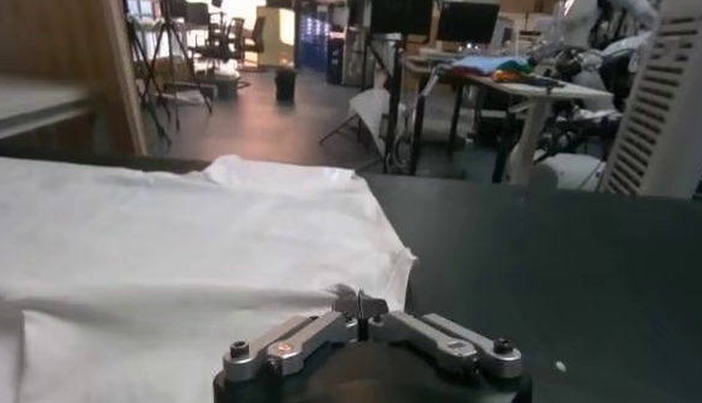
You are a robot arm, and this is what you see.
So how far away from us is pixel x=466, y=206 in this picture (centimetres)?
46.0 cm.
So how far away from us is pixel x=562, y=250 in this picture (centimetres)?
38.6 cm.
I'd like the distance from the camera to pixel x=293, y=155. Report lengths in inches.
120.9 in.
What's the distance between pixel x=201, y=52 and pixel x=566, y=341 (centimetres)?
584.9 cm.
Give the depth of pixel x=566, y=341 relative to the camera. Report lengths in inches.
10.8 in.
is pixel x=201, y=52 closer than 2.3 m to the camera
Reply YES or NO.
NO.
